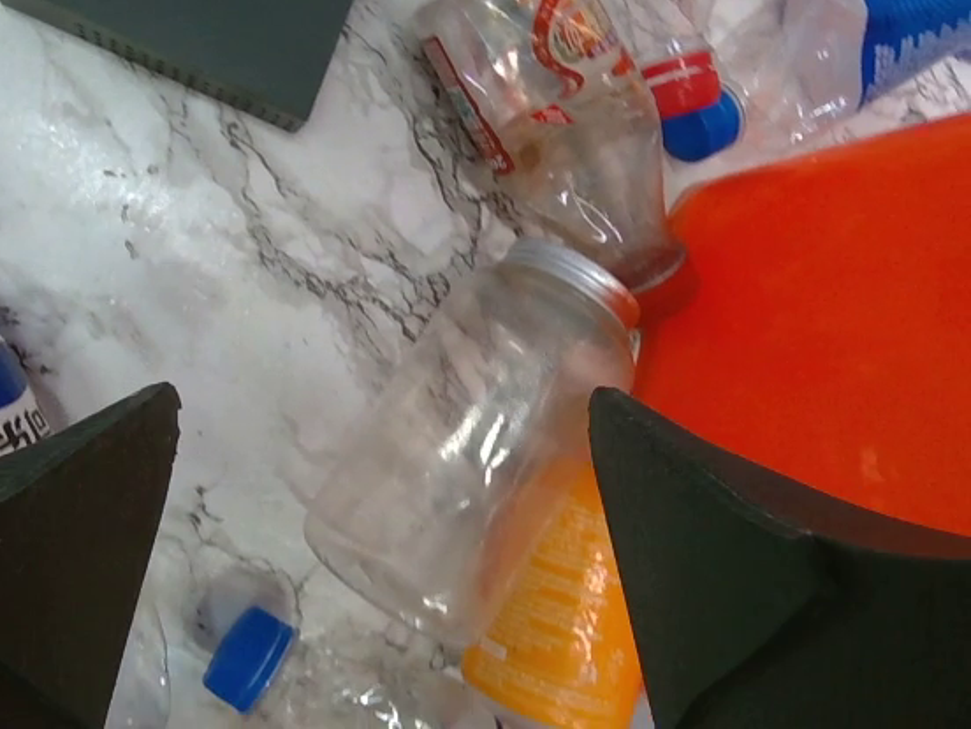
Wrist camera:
Operator: How big is the sideways gap from the hand to the orange juice bottle near (554, 662), and which way?
Robot: Right: 5.4 cm.
Operator: Find the distance between the orange juice bottle near (554, 662) and the camera.
Robot: 23.1 cm.
